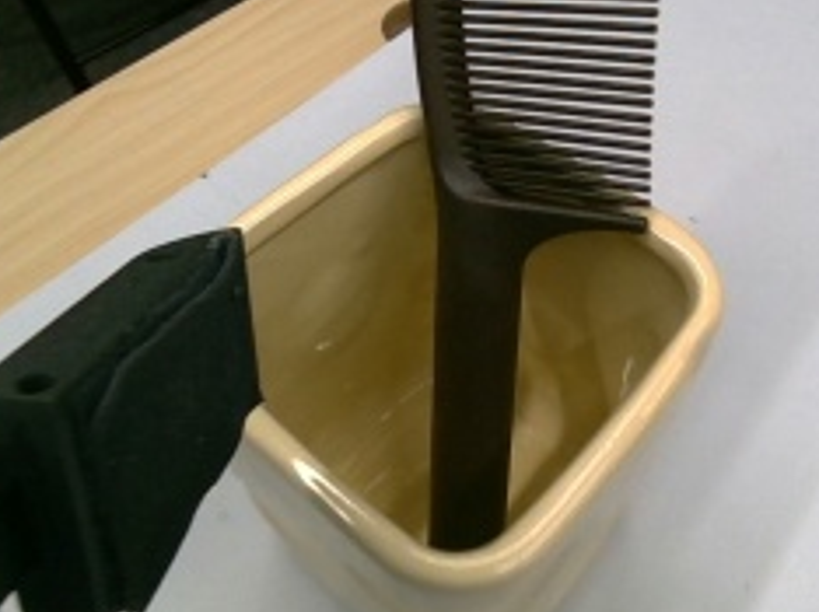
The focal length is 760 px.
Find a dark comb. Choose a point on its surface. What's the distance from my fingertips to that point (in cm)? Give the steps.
Where the fingertips would meet: at (589, 279), depth: about 11.2 cm
Dark comb: at (551, 106), depth: about 13.8 cm
Ahead = object depth - fingertip depth = 13.8 - 11.2 = 2.6 cm
Right of the fingertips: about -0.5 cm
Down from the fingertips: about -3.1 cm
Total distance = sqrt(ahead^2 + right^2 + down^2) = sqrt(2.6^2 + (-0.5)^2 + (-3.1)^2) = 4.1 cm
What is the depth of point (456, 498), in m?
0.161
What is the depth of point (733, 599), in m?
0.210
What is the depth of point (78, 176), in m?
0.314
